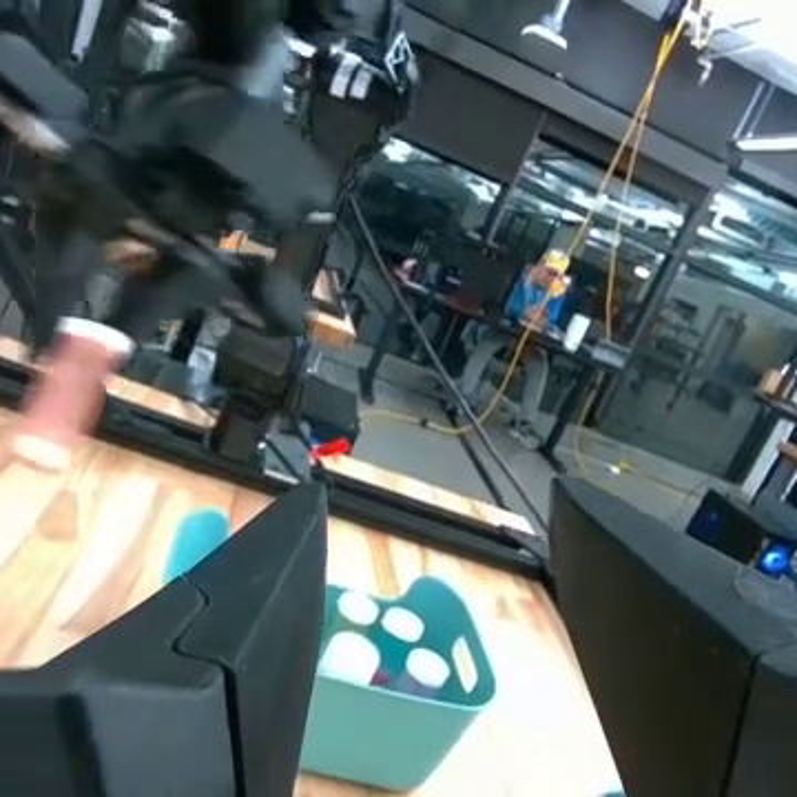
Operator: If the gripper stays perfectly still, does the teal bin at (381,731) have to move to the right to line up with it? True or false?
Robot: true
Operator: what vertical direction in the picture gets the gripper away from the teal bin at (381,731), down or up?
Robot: up
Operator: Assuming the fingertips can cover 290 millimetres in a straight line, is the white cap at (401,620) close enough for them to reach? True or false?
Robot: false
